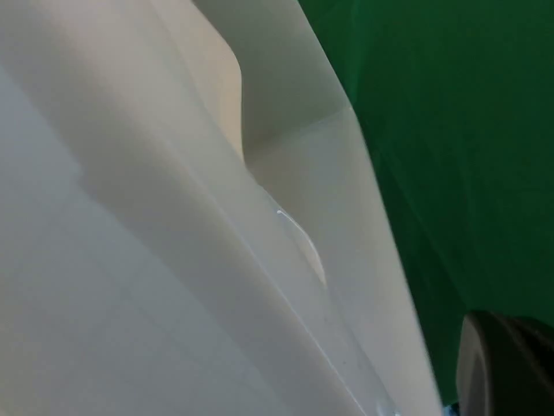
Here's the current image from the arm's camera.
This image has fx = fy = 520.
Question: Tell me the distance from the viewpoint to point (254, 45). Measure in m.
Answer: Measured from the camera, point (254, 45) is 0.565 m away.

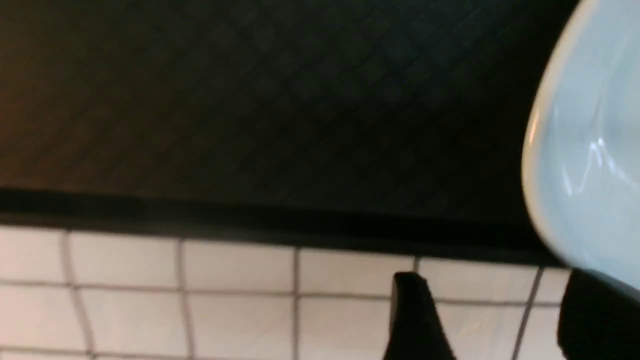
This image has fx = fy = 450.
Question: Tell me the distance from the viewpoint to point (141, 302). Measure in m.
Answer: Measured from the camera, point (141, 302) is 0.193 m away.

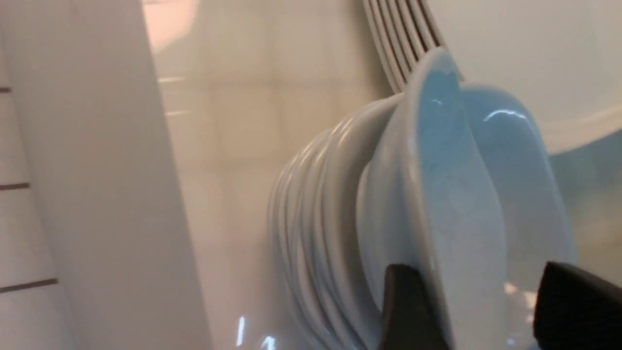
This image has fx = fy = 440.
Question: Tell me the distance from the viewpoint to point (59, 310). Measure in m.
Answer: Measured from the camera, point (59, 310) is 0.211 m away.

